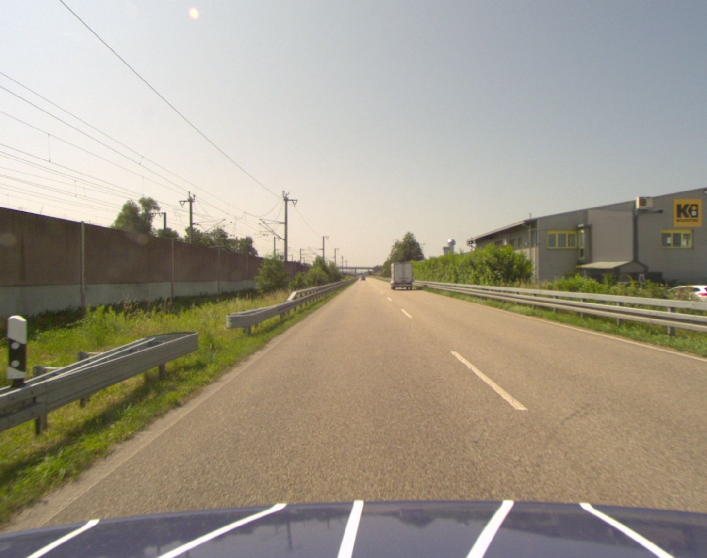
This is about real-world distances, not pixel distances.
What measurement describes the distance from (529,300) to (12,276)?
1729 centimetres

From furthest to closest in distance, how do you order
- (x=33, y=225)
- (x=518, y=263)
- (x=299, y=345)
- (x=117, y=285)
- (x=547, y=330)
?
(x=518, y=263)
(x=117, y=285)
(x=33, y=225)
(x=547, y=330)
(x=299, y=345)

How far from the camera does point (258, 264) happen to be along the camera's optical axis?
41.8 meters

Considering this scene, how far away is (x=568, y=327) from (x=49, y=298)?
16063mm

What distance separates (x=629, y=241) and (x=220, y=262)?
28.5m

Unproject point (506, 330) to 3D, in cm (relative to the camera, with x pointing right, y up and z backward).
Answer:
(434, -147, -1244)

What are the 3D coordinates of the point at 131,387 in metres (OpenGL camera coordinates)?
(-2.83, -1.39, -5.69)

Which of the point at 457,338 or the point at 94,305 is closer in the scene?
the point at 457,338

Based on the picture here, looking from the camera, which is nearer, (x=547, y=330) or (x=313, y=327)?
(x=547, y=330)

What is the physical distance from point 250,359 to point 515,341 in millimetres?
6205

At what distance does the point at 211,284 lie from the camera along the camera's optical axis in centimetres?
2901

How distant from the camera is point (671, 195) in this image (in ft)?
104

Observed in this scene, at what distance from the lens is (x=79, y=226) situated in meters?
15.7

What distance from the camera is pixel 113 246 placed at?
1776 centimetres

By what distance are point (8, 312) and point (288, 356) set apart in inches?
350

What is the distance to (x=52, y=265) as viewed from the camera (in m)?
14.4

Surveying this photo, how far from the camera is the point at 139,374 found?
5897mm

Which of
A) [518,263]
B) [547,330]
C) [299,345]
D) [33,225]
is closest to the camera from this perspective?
[299,345]

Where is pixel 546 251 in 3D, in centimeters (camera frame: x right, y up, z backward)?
(1409, 202, -3194)

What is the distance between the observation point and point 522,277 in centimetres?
2499

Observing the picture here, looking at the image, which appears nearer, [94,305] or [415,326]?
[415,326]

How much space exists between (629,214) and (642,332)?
22.9 meters

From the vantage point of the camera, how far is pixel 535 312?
15662 mm
